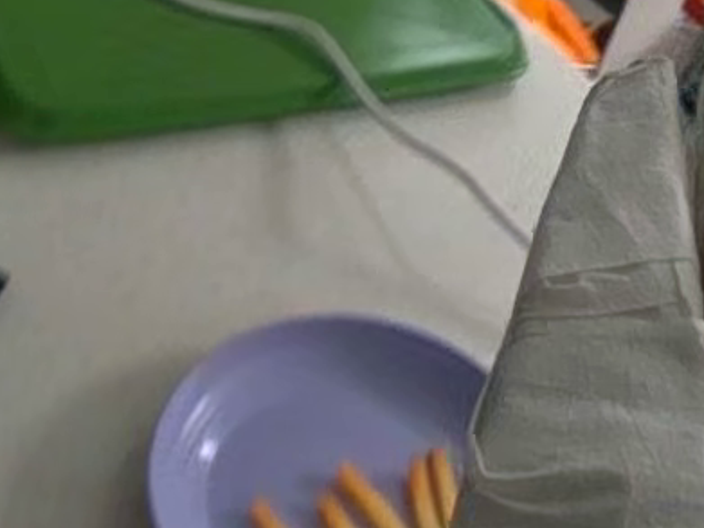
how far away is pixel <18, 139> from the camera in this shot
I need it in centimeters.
Roughly 69.8 centimeters from the viewpoint.

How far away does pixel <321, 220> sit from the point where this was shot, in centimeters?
Around 70.8 centimeters.

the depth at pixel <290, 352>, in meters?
Maybe 0.614 meters.

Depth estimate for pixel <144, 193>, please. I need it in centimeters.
It's about 69.2 centimeters away.

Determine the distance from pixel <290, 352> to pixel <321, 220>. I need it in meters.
Estimated: 0.119 meters.

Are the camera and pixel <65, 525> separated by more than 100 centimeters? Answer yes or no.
No

